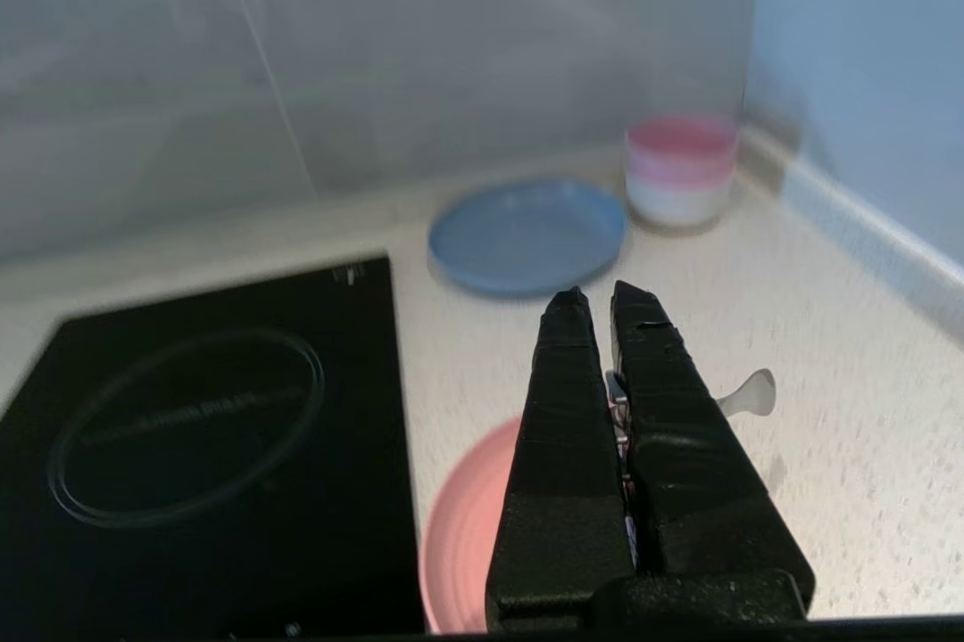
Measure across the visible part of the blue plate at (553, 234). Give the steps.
True size: about 19.6 cm
Edges: (432, 254), (626, 222)
Apparent size = sqrt((626 - 432)^2 + (254 - 222)^2) = 197 px
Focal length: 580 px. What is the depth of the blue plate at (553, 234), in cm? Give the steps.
Depth = focal length * true size / apparent size = 580 * 19.6 / 197 = 57.7 cm
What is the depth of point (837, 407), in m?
0.410
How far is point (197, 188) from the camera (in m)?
0.593
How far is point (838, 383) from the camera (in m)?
0.427
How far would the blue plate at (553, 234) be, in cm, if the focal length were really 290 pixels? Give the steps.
Depth = focal length * true size / apparent size = 290 * 19.6 / 197 = 28.9 cm
